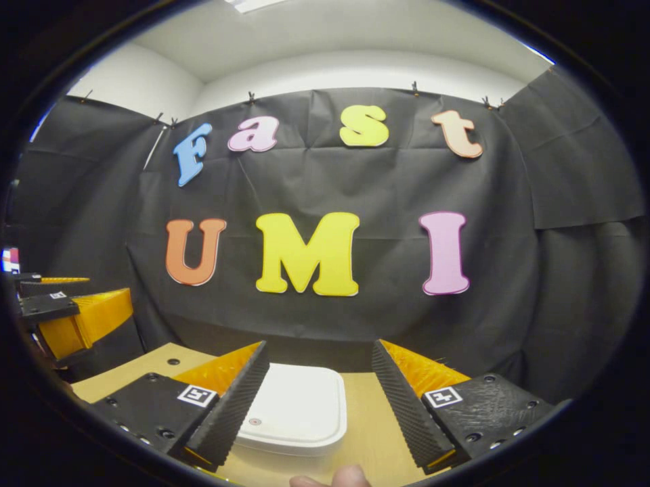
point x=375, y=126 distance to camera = 74cm
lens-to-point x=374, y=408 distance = 44cm
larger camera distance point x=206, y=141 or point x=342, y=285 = point x=206, y=141
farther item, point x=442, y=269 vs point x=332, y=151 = point x=332, y=151
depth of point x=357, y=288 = 67cm
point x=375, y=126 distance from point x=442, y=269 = 67cm
